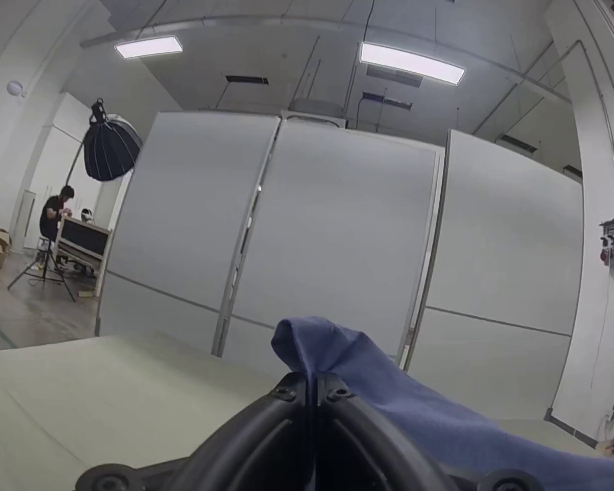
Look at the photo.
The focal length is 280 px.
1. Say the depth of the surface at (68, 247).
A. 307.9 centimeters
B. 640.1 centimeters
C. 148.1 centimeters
A. 307.9 centimeters
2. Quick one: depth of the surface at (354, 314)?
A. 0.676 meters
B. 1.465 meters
B. 1.465 meters
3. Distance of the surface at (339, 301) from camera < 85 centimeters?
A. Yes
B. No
B. No
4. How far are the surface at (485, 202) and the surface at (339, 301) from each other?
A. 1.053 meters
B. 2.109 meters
A. 1.053 meters
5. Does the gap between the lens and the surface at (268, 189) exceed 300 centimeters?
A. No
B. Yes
A. No
